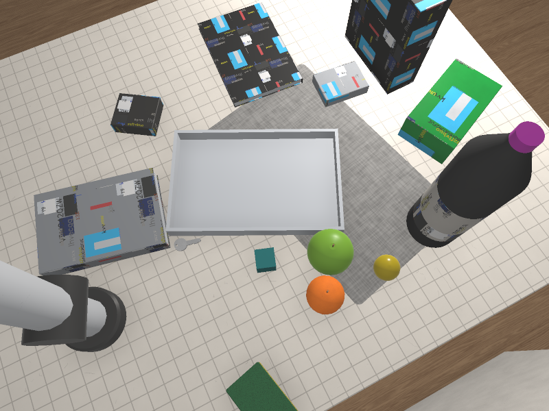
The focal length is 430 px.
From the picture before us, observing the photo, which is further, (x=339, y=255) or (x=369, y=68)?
(x=369, y=68)

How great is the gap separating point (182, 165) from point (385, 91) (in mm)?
419

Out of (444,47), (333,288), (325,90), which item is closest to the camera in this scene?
(333,288)

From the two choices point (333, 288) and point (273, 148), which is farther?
point (273, 148)

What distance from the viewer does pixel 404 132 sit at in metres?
0.786

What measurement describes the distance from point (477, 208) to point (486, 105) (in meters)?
0.300

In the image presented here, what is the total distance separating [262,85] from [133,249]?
39.2cm

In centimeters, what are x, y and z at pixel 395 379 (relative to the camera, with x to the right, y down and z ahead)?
(38.0, 54.5, 133.8)

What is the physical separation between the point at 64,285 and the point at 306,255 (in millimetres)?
371

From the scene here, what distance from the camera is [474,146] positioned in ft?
1.694

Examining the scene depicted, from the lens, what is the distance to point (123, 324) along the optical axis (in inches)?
26.66

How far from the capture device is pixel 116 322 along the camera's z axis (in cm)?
65.8

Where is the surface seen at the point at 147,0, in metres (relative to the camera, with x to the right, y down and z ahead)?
(-0.562, -0.907, 1.884)

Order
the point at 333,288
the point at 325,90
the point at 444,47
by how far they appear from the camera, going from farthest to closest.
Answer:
the point at 444,47, the point at 325,90, the point at 333,288

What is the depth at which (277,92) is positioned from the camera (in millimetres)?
841

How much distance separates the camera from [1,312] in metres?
0.405

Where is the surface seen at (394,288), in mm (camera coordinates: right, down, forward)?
(199, 138, 706)

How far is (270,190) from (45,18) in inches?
65.62

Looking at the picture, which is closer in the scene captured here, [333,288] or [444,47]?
[333,288]

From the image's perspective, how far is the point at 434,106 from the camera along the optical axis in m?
0.758

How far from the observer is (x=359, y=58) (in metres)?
0.869

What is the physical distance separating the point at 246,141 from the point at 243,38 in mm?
233

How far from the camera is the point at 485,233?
0.738 meters
